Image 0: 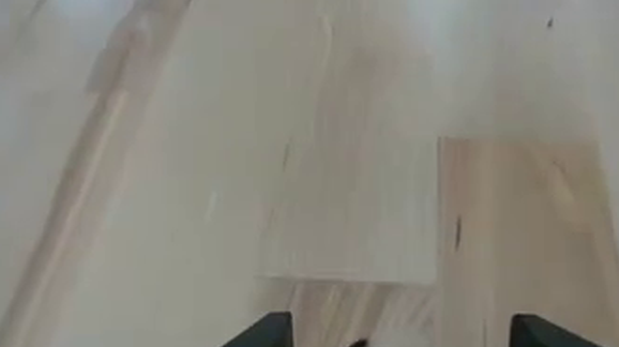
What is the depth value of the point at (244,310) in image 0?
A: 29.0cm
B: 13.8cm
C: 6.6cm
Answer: B
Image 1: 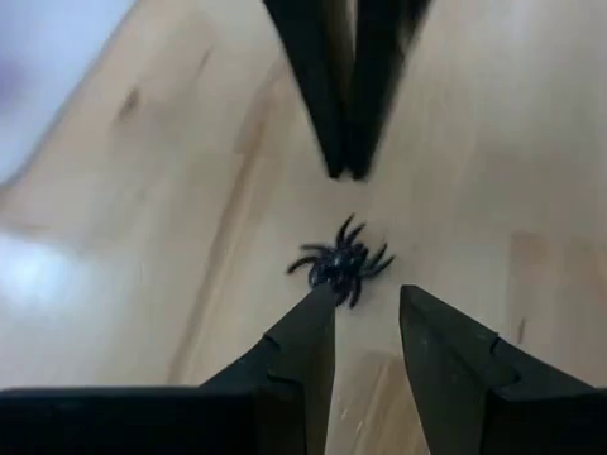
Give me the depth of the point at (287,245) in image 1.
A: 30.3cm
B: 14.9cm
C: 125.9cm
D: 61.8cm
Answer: B
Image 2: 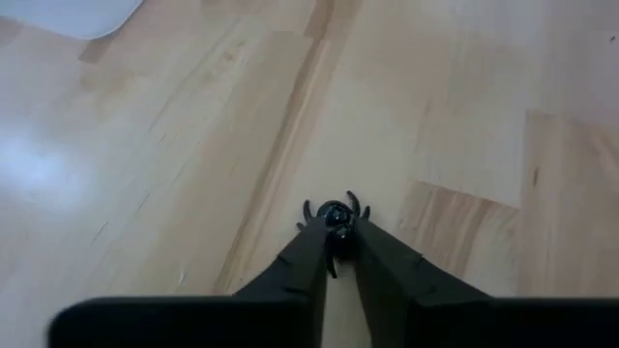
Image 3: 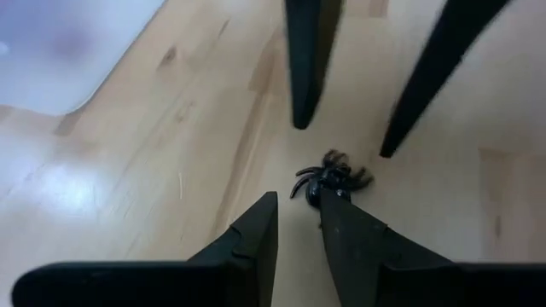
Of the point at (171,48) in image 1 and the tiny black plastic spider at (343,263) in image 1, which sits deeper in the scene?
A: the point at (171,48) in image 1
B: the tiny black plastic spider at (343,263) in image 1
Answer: A
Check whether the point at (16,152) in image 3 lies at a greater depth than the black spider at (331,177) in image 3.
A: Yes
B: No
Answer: A
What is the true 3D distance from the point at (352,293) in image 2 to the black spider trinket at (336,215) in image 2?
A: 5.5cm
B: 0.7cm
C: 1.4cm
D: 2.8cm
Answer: D
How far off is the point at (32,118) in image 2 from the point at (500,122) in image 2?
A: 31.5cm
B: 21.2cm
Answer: B
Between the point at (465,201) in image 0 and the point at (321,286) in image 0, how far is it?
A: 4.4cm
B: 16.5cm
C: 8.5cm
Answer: A
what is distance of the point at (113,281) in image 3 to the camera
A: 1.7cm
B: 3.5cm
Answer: B
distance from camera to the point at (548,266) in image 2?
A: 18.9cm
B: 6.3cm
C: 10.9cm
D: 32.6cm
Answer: C
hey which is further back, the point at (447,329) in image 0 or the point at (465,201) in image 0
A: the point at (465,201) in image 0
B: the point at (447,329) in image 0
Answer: A
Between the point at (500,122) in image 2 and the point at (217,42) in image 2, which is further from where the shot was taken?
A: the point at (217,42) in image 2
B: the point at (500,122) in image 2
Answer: A
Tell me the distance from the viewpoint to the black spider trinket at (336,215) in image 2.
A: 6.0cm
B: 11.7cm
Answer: B
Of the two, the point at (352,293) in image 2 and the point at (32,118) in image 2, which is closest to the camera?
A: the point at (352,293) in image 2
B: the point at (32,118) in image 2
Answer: A
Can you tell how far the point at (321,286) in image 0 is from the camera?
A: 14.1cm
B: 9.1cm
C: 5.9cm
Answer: A
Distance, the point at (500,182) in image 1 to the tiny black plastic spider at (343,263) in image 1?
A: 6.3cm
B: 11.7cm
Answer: A
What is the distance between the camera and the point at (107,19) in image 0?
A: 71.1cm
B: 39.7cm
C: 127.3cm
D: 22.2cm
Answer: D
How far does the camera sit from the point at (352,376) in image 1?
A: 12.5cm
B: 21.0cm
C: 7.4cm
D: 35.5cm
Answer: A
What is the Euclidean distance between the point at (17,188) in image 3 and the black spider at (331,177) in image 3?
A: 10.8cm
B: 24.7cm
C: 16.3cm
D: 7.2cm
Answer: C
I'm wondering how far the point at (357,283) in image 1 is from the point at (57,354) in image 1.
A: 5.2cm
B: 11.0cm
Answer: B
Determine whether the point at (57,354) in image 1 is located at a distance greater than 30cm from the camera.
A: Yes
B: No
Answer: B
